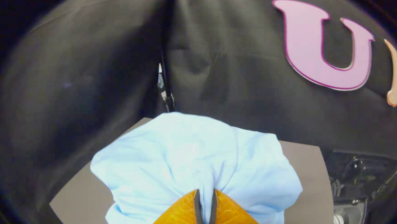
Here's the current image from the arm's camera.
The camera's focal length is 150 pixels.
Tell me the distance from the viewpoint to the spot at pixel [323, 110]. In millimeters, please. It's 306 millimeters away.
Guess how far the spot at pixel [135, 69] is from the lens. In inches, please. About 12.4 inches from the camera.
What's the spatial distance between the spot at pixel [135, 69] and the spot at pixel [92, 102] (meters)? approx 0.129 meters
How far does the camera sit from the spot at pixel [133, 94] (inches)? It's about 13.0 inches away.
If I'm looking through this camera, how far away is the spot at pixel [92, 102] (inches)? Roughly 9.8 inches.
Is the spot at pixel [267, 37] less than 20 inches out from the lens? yes
